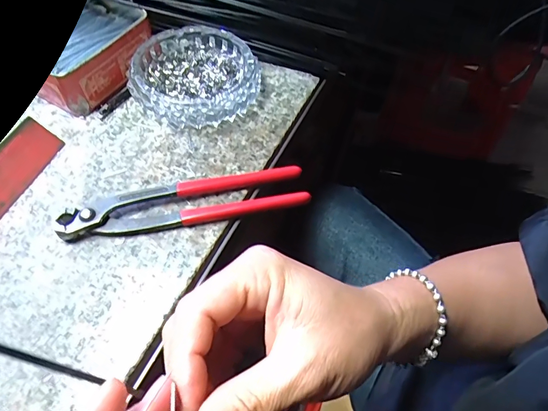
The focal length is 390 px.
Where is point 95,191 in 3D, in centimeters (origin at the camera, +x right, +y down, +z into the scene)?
(-15.2, -1.2, 32.9)

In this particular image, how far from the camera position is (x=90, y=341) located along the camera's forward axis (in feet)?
0.870

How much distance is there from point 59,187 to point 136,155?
69 millimetres

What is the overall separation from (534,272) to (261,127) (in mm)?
254

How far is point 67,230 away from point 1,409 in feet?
0.395

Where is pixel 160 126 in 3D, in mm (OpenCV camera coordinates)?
(-108, -75, 369)

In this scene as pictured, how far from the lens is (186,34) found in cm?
40.7

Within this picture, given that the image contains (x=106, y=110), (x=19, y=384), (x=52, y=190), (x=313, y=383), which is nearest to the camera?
(x=313, y=383)

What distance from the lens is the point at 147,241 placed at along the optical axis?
305mm

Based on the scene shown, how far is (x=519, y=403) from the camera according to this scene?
215 mm

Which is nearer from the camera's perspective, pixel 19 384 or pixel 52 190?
pixel 19 384

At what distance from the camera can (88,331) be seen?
26.9 cm

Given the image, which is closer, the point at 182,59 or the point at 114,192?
the point at 114,192

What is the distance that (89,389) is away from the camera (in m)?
0.249

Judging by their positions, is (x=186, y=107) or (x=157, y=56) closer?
(x=186, y=107)

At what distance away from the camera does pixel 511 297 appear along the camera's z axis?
0.252 metres

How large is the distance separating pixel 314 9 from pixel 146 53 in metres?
0.189

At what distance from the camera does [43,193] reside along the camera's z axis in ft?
1.066

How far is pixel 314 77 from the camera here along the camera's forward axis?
16.44 inches

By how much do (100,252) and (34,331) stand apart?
6.7 centimetres

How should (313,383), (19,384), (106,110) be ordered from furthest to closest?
(106,110) > (19,384) > (313,383)

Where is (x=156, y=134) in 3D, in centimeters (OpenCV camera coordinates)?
(-11.1, -6.7, 36.5)

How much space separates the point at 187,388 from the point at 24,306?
0.193 meters
